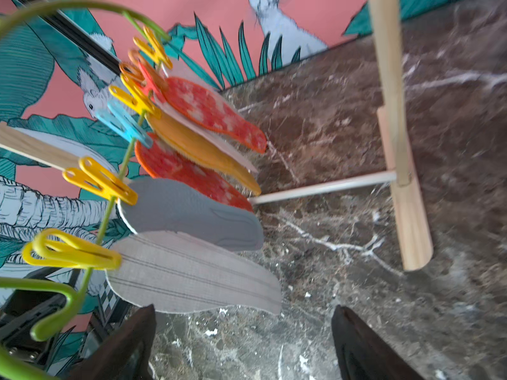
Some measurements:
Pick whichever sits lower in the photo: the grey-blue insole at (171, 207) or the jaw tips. The jaw tips are lower in the photo.
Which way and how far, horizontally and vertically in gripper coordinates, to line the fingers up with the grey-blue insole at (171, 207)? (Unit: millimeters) Move 81 mm left and 31 mm down.
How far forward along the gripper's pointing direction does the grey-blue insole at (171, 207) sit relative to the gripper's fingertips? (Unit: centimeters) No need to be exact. Around 15 cm to go.
